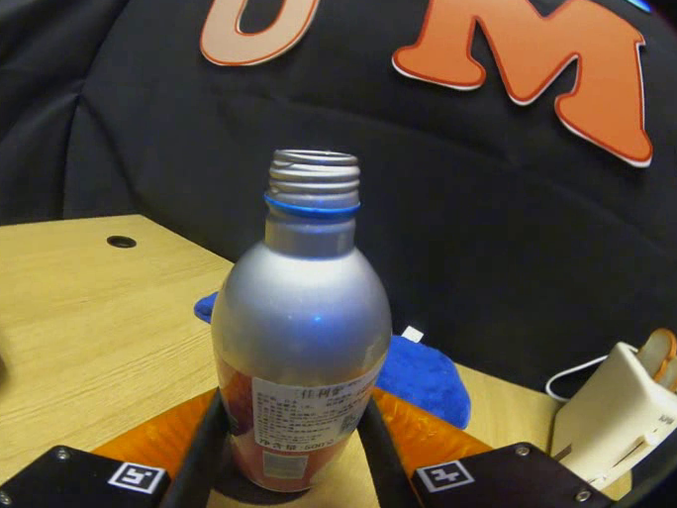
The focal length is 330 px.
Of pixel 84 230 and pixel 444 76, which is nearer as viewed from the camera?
pixel 444 76

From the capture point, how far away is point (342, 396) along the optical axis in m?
0.092

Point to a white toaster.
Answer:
[618, 417]

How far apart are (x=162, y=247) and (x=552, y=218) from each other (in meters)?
0.594

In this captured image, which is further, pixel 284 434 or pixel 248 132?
pixel 248 132

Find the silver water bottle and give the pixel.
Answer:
(301, 308)

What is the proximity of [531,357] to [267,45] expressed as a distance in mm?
649

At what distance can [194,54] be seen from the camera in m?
0.425

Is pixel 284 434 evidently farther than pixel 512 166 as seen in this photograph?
No

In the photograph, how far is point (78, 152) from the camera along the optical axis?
0.522 meters

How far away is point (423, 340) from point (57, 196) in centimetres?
83.0

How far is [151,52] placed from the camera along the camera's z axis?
0.444 m

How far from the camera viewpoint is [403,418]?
116 mm

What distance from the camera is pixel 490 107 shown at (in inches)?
11.70

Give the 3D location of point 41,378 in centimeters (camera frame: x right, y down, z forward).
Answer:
(-25.7, 12.9, 16.4)

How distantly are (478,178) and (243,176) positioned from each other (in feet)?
1.098

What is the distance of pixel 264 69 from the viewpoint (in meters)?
0.390

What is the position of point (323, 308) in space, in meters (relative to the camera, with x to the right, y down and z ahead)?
(-0.004, 0.017, 0.085)

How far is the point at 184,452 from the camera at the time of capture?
0.081 m
